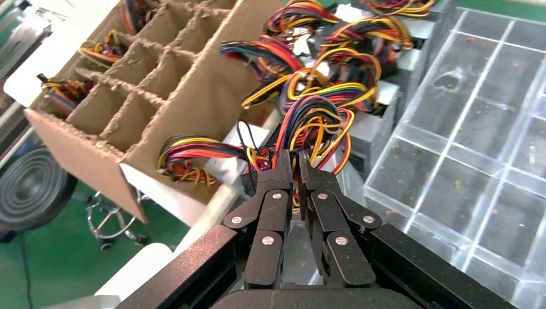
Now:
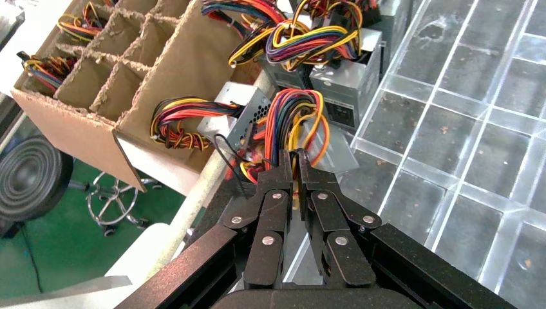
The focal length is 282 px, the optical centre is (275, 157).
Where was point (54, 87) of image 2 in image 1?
[68, 111]
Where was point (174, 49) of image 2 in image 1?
[189, 85]
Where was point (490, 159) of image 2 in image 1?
[506, 219]
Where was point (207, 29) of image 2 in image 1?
[224, 67]
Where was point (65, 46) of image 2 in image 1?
[84, 70]
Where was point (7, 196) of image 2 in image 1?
[9, 204]
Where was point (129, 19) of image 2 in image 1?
[148, 49]
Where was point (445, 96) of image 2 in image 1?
[460, 151]
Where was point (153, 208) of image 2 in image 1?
[153, 226]
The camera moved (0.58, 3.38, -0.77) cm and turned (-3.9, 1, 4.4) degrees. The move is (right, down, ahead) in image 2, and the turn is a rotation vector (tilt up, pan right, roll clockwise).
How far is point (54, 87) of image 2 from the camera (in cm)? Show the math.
Match in image 1: (68, 111)
Lens distortion: small
Corrected for the turn = (68, 111) rotated by (3.9, -1, -4.4) degrees = (54, 107)
Parallax in y = 107 − 87 = 20 px
Pixels from centre = 107 − 157 = -50 px
Depth = (focal length × move down − pixels from centre × move ahead) ÷ parallax = (282 × 3.38 − (-50) × (-0.77)) ÷ 20 = (953.16 − 38.5) ÷ 20 = 914.66 ÷ 20 = 45.7 cm
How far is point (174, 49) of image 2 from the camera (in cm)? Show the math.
Match in image 1: (189, 85)
Lens distortion: small
Corrected for the turn = (189, 85) rotated by (3.9, -1, -4.4) degrees = (176, 71)
Parallax in y = 71 − 49 = 22 px
Pixels from centre = 71 − 157 = -86 px
Depth = (focal length × move down − pixels from centre × move ahead) ÷ parallax = (282 × 3.38 − (-86) × (-0.77)) ÷ 22 = (953.16 − 66.22) ÷ 22 = 886.94 ÷ 22 = 40.3 cm
